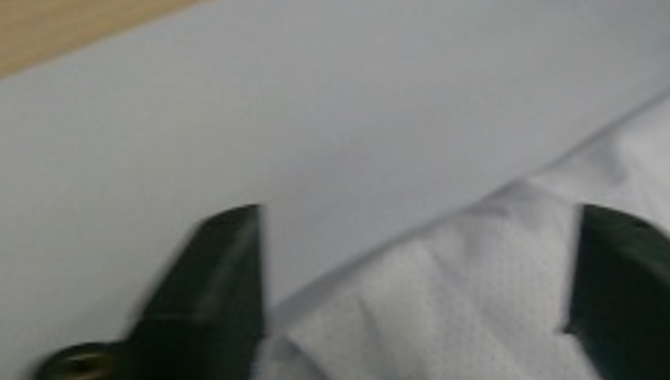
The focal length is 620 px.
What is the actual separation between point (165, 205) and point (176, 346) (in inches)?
4.50

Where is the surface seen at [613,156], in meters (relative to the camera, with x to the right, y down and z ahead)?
(0.089, -0.011, 0.195)

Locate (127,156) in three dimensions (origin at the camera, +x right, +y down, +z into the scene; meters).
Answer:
(-0.062, -0.010, 0.189)

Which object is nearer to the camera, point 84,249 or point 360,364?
point 360,364

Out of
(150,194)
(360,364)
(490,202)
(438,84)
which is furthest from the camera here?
(438,84)

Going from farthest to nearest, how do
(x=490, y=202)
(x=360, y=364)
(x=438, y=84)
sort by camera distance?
(x=438, y=84)
(x=490, y=202)
(x=360, y=364)

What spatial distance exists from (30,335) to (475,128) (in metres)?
0.142

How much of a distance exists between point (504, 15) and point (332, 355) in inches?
6.44

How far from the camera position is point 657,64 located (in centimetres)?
22.4

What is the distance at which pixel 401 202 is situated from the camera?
0.182 m

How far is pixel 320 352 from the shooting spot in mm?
126

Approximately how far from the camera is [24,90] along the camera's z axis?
0.666ft

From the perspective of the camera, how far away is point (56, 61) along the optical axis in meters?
0.211

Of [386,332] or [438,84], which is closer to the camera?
[386,332]

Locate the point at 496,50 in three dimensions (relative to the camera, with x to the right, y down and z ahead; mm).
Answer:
(59, -51, 225)

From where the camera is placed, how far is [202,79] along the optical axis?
0.210 metres

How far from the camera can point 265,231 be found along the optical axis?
0.576ft

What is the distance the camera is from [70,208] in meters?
0.178

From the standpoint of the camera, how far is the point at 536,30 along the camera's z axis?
23.3 centimetres

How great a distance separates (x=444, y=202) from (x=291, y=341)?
7.3 centimetres

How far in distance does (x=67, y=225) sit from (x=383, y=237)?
0.088 meters

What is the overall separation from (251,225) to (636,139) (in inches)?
5.99

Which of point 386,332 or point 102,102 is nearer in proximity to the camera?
point 386,332
